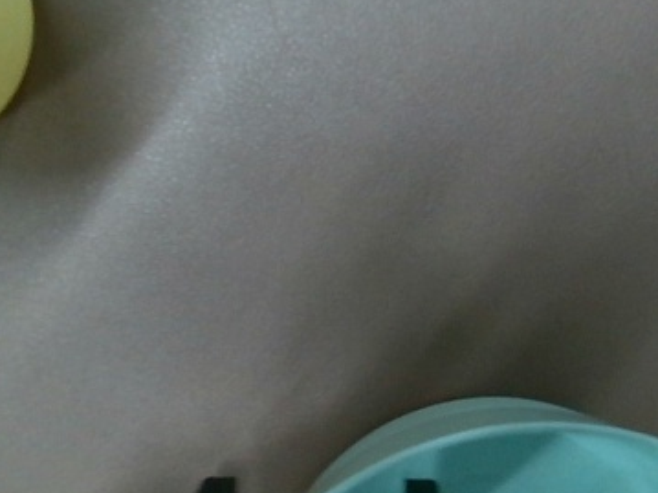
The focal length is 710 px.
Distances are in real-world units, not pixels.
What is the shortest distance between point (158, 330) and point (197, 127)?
4.4 centimetres

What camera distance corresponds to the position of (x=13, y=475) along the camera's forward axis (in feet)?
0.523

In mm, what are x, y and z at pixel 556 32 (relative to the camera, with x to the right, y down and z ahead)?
(47, -45, 145)

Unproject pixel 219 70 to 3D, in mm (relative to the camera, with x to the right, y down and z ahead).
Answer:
(-22, -36, 147)

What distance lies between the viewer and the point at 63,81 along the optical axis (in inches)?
5.82

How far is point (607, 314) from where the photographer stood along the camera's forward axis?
0.153m

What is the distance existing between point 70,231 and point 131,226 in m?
0.013

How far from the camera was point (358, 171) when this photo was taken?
15.0cm

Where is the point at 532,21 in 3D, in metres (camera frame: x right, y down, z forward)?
(0.042, -0.047, 0.145)

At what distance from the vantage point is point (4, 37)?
0.436 ft

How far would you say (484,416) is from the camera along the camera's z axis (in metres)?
0.138

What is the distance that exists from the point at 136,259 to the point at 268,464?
54mm

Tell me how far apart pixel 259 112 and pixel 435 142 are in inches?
1.46

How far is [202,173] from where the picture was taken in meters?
0.150

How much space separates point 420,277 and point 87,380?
0.076 metres

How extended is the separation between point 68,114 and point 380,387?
0.087 meters

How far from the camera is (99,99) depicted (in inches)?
5.84

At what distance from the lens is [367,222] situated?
0.496ft
